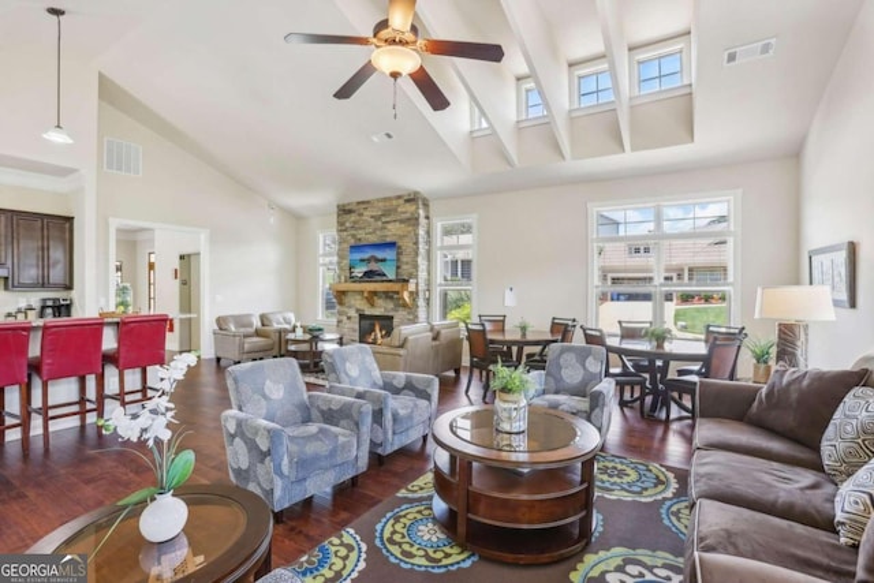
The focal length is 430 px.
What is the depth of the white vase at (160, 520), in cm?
146.5
